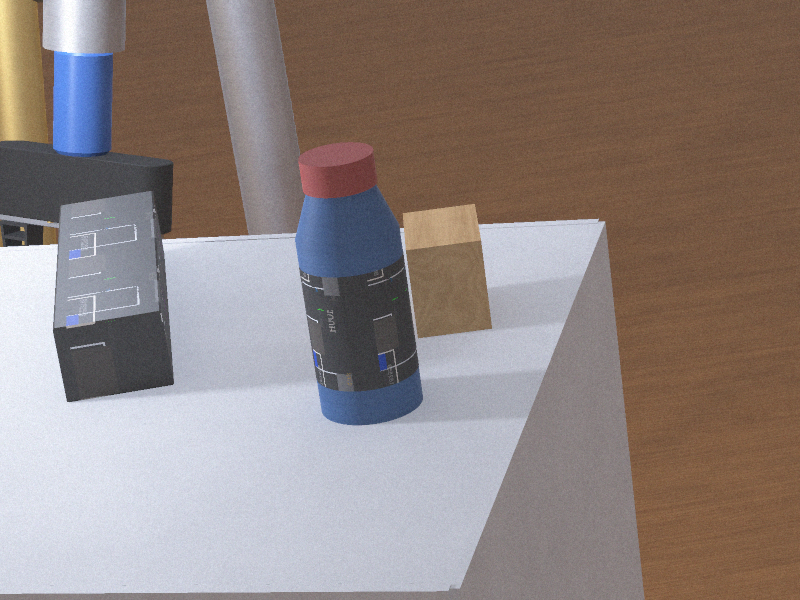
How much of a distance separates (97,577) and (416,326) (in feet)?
0.741

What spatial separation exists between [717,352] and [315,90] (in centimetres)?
128.7

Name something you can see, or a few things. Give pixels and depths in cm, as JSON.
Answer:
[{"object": "bottle", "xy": [355, 289], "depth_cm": 89.9}, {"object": "box", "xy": [111, 298], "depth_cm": 99.6}]

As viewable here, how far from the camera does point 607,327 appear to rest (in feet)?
3.619

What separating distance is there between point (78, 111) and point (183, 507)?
731 millimetres

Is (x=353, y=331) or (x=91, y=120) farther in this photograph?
(x=91, y=120)

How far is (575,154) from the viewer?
3053 mm

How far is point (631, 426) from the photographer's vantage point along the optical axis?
223.3cm

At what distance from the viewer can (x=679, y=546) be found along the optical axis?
78.40 inches

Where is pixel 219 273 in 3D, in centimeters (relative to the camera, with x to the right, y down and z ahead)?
(-8.8, -1.3, 111.1)

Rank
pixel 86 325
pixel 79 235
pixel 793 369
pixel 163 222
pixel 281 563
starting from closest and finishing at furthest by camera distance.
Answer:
pixel 281 563
pixel 86 325
pixel 79 235
pixel 163 222
pixel 793 369

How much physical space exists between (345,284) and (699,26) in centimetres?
275.0

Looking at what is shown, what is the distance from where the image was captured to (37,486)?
90.7 cm

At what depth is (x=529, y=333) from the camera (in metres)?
0.989

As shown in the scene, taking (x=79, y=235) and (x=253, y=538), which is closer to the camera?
(x=253, y=538)

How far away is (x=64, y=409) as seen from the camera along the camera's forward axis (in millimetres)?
977

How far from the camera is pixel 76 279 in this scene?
3.364 ft

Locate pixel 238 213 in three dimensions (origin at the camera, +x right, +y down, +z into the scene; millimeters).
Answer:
(-213, -114, 3006)
